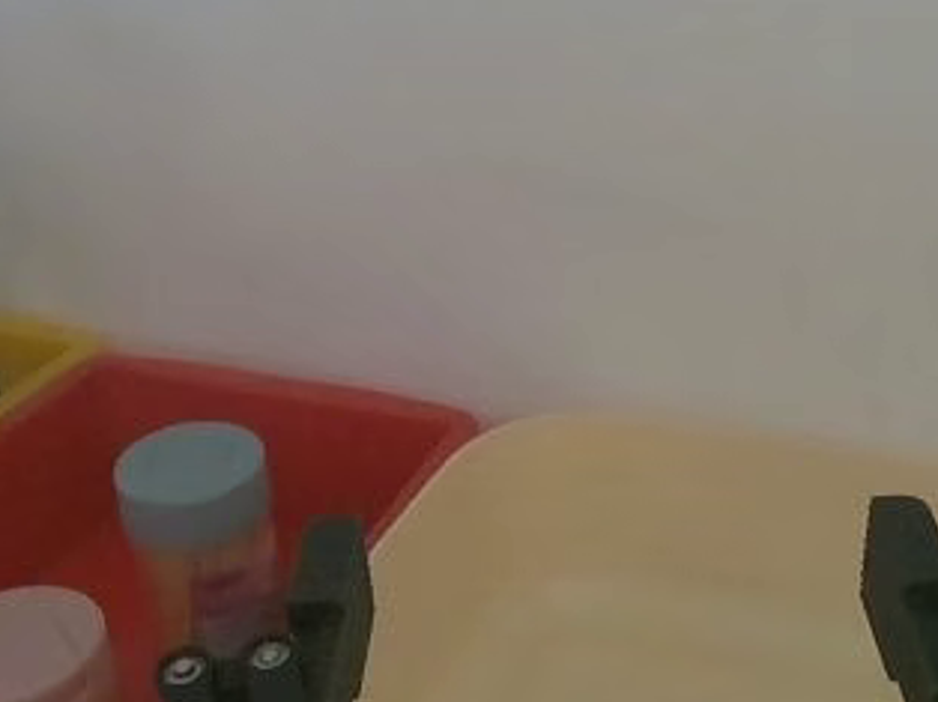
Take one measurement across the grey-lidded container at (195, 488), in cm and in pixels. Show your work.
Physical span: about 4.4 cm
Opposite edges: (137, 550), (273, 527)
Span in the image = sqrt((273 - 137)^2 + (550 - 527)^2) = 138 px
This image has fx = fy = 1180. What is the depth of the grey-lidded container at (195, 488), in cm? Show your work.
Distance from the camera = focal length * physical span / span in the image = 1180 * 4.4 / 138 = 37.6 cm
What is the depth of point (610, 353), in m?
0.445
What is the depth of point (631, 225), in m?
0.420
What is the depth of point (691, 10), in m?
0.377
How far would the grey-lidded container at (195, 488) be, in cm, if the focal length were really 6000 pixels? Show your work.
Distance from the camera = focal length * physical span / span in the image = 6000 * 4.4 / 138 = 191.3 cm
